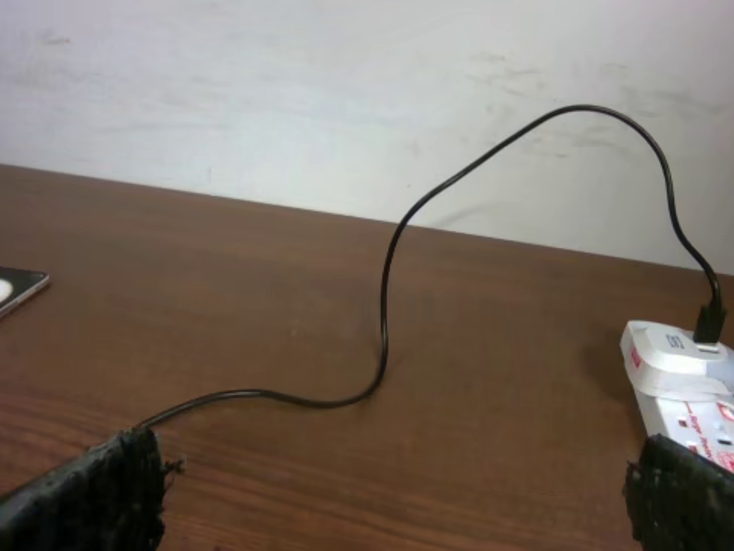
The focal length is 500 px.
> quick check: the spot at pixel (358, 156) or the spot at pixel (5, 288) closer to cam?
The spot at pixel (5, 288) sits closer.
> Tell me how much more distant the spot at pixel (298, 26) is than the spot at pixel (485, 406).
Roughly 19.7 cm.
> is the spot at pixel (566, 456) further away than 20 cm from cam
yes
